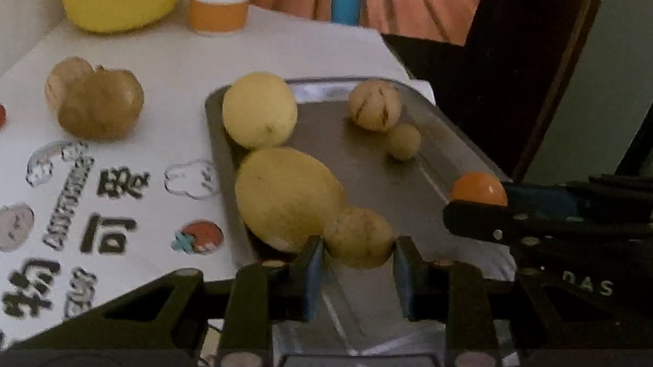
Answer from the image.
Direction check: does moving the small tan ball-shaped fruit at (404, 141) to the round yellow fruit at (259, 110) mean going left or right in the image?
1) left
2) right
1

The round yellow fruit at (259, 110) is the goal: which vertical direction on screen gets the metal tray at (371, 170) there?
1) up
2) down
1

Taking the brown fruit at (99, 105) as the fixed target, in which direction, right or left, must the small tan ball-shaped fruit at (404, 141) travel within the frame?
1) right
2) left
2

